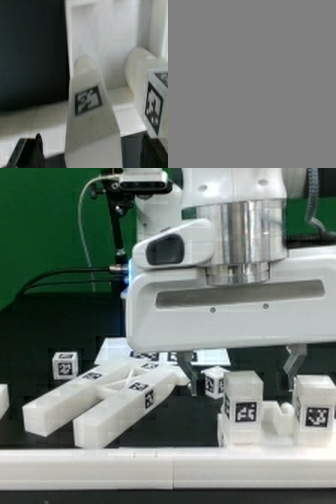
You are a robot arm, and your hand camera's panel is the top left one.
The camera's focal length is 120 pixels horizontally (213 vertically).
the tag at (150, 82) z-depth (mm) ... 106
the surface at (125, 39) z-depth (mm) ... 146
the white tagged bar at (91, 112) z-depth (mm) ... 83
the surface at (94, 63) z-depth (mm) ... 148
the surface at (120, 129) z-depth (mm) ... 141
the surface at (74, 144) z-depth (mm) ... 69
